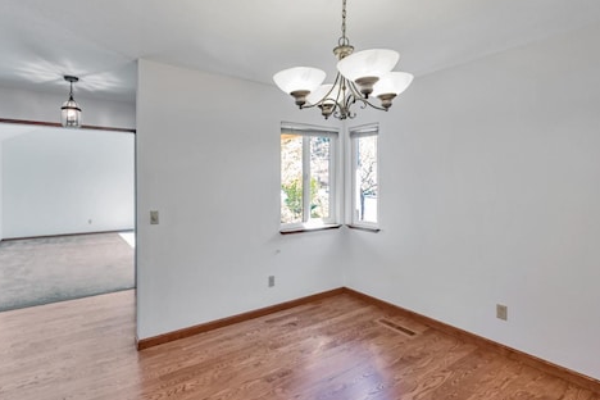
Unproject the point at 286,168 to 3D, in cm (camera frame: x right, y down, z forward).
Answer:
(-18, -37, 368)

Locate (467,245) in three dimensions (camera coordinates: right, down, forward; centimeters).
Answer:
(140, 37, 304)

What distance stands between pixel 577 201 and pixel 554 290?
0.65m

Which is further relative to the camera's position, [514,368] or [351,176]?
[351,176]

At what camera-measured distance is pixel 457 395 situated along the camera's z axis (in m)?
2.34

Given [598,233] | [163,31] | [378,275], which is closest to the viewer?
[163,31]

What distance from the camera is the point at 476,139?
9.58 feet

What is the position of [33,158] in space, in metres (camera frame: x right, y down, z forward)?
(-6.22, -0.97, 6.84)

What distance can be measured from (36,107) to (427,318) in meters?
4.66

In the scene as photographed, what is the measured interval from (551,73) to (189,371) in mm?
3380

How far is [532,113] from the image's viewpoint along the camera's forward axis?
8.60ft

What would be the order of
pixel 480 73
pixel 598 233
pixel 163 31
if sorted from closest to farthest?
pixel 163 31, pixel 598 233, pixel 480 73

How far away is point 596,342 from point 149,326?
321cm

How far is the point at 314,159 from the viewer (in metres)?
3.89

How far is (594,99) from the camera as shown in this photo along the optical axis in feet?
7.78

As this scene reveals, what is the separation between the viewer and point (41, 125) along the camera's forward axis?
3.34m

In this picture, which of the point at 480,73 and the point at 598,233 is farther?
the point at 480,73

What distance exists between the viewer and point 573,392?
2460mm

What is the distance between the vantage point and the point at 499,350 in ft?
9.46

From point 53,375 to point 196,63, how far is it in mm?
2628

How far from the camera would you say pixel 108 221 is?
316 inches

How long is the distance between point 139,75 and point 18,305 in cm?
301

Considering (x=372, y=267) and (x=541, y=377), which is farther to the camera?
(x=372, y=267)
